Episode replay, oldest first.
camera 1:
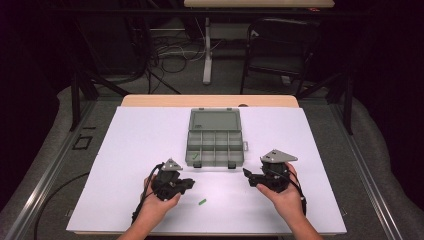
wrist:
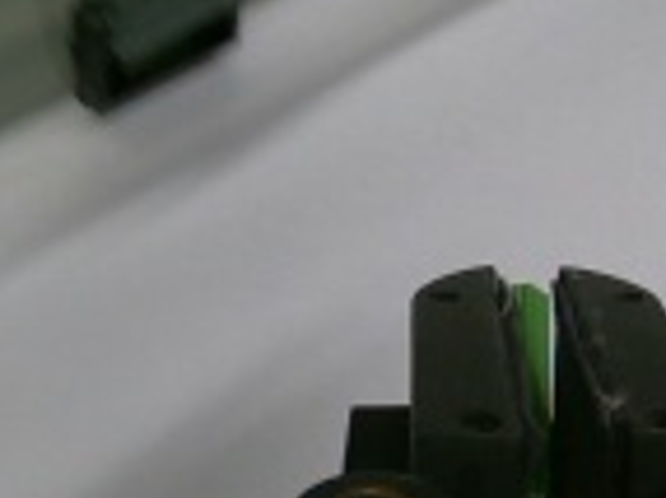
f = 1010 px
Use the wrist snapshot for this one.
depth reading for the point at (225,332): 15 centimeters
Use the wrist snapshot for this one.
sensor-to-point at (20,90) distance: 16 centimeters
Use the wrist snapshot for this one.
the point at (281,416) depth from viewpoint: 15 centimeters
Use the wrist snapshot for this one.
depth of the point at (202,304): 16 centimeters
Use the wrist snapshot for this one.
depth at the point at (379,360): 15 centimeters
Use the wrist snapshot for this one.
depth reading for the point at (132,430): 15 centimeters
